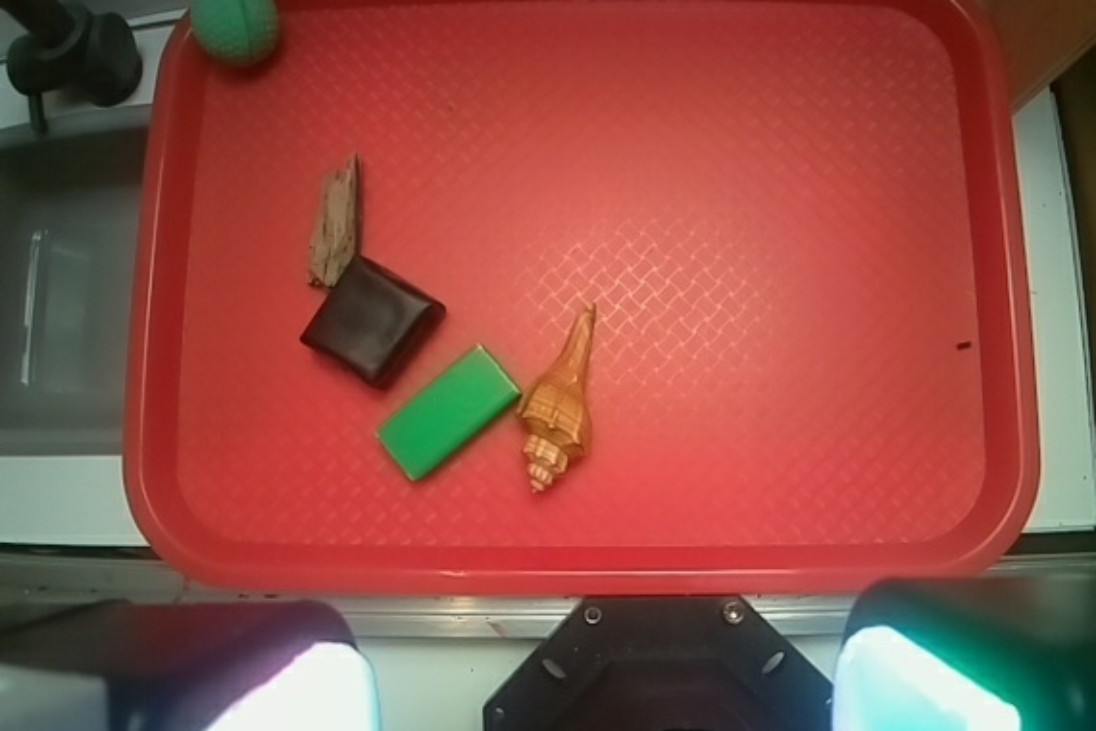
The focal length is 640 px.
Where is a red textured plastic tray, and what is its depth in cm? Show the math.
Position in the image: (772, 168)
Opposite edges: (137, 272), (1025, 278)
Size in pixels = √((1025 − 137)² + (278 − 272)²) = 888 px
Real size ≈ 41.6 cm
Depth = focal length × real size / size in pixels = 640 × 41.6 / 888 = 30.0 cm
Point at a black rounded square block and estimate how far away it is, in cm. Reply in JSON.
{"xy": [372, 320], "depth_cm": 27.8}
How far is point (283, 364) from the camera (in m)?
0.299
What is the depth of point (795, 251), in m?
0.298
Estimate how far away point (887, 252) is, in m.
0.297
